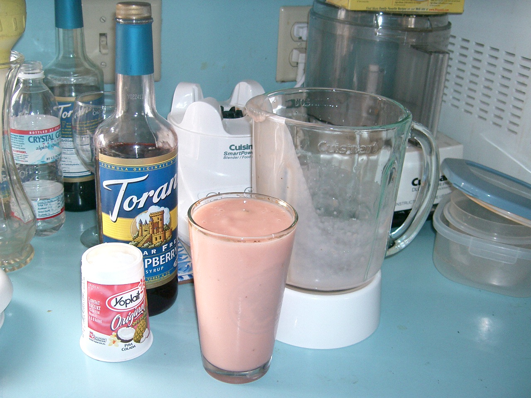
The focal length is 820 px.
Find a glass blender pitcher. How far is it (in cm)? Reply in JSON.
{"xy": [337, 202], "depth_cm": 73.2}
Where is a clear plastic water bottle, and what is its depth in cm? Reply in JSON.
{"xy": [39, 147], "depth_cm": 85.1}
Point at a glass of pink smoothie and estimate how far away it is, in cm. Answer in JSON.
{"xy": [239, 280], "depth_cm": 64.8}
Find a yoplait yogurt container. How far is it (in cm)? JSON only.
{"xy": [113, 303], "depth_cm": 68.4}
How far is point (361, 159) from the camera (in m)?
0.718
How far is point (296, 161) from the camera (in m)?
0.718
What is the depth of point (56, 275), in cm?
82.3
